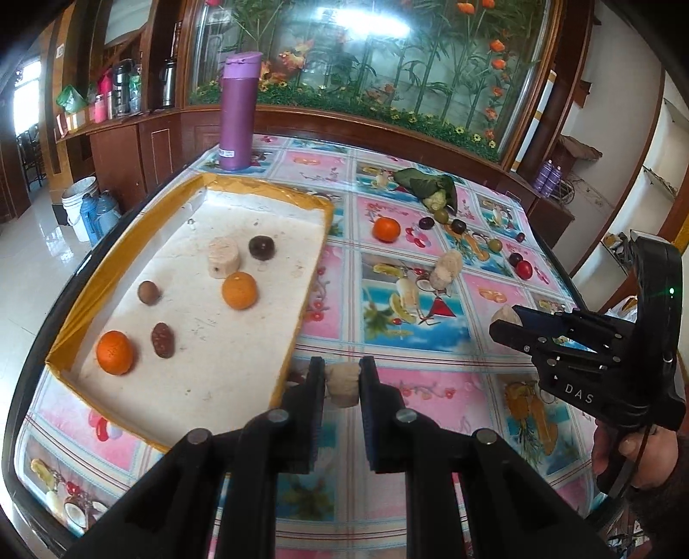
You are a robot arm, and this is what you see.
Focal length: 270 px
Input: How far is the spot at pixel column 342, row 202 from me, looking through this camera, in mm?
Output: 388 mm.
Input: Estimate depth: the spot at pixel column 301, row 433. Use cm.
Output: 7.0 cm.
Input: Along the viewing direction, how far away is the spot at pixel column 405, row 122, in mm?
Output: 1077 mm.
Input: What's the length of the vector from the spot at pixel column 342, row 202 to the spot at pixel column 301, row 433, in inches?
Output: 14.5 in.
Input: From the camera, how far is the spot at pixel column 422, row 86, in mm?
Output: 960 mm.
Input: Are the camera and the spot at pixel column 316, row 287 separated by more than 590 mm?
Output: Nope.
